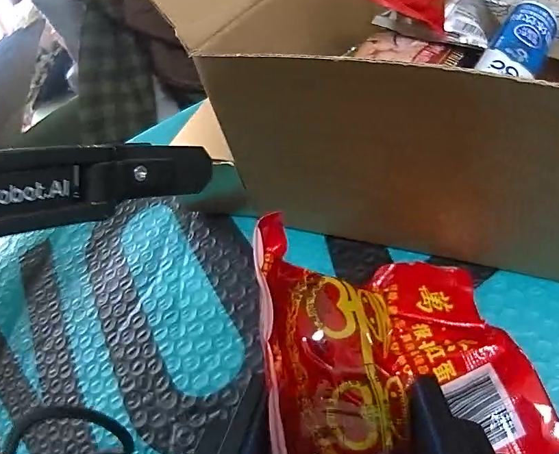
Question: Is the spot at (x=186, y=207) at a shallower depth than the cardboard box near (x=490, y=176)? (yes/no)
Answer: No.

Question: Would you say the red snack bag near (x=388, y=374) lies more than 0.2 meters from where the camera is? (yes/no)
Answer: No.

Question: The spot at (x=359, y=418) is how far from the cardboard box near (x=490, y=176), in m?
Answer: 0.076 meters.

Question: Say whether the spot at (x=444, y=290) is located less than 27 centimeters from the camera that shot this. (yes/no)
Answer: Yes.

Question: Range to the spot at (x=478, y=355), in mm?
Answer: 110 millimeters.

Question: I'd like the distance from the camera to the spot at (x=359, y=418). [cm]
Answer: 9.4 centimeters.

